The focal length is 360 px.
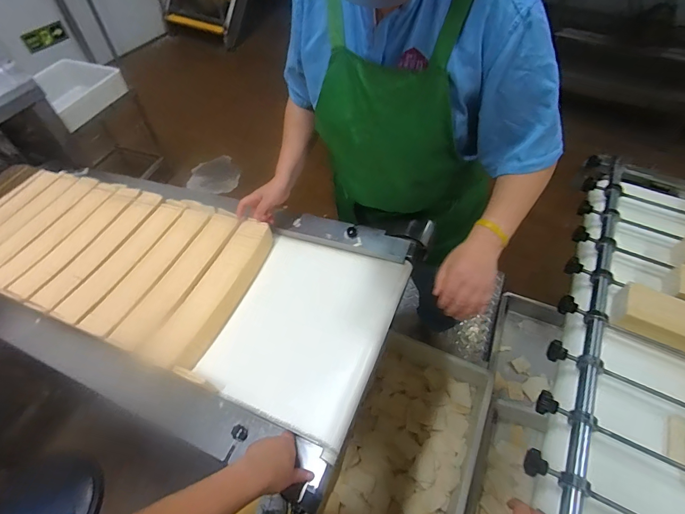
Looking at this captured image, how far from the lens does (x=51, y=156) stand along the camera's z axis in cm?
131.1

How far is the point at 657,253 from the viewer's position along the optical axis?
0.718 metres

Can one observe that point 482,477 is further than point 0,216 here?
Yes

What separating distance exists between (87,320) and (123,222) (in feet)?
0.950

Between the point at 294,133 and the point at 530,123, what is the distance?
1.661 feet

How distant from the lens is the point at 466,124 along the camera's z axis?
646 mm

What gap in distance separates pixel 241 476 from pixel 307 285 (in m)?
0.438

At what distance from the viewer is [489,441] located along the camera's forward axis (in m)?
1.304

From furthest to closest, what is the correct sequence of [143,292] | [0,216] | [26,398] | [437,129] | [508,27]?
[26,398] > [0,216] > [143,292] > [437,129] > [508,27]

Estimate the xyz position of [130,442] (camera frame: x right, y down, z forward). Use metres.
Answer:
(-0.877, 0.767, 1.496)

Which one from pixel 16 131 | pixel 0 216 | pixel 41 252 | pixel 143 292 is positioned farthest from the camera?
pixel 16 131

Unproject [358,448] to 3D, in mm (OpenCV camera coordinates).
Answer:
(50, 612, 1156)

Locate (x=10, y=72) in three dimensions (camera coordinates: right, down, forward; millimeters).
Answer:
(-966, -536, 1052)

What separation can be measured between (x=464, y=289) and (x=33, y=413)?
6.527 feet

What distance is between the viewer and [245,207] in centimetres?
85.6

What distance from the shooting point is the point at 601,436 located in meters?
0.736

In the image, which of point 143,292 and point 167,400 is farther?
point 143,292

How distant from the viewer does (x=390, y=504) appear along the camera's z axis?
108.4cm

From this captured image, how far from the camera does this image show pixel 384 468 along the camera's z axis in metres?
1.125

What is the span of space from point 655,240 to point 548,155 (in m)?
0.359

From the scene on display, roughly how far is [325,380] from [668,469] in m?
0.555

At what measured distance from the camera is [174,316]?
2.411ft

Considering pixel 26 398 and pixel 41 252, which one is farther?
pixel 26 398
